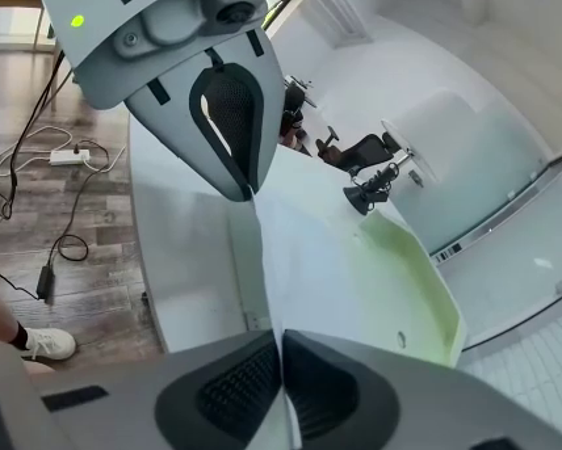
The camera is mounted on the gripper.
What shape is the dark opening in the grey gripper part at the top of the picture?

A rounded teardrop

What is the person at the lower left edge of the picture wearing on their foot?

It is a white shoe.

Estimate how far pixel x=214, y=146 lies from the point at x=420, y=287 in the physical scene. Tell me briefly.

Straight line: 55.3 centimeters.

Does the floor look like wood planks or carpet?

Wood planks

